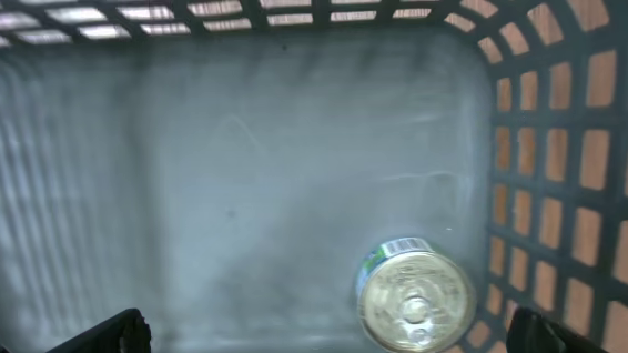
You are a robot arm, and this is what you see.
Do you know how wide the tin can @ column 415, row 293 is in m? Answer: 0.082 m.
please estimate depth for the tin can @ column 415, row 293
In m, please. Answer: 0.237 m.
